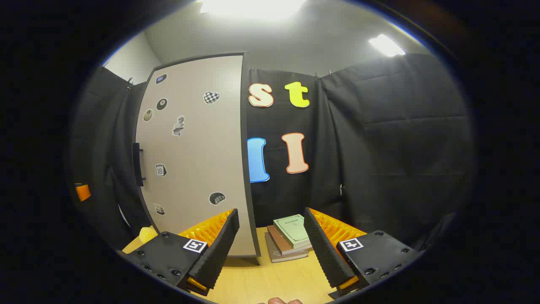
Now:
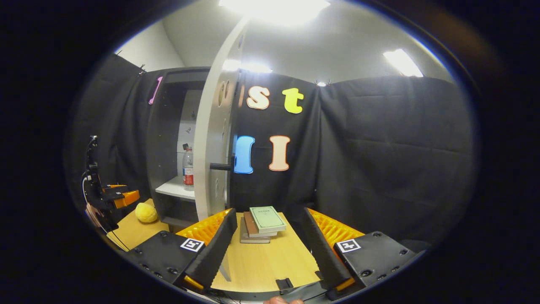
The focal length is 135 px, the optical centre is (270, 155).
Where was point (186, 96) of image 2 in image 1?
hidden
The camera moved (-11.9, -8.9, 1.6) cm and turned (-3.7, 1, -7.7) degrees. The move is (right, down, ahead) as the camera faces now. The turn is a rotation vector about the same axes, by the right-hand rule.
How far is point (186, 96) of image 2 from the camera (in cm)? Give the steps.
Match in image 1: hidden, so can't triangulate
Depth ≈ 59.1 cm
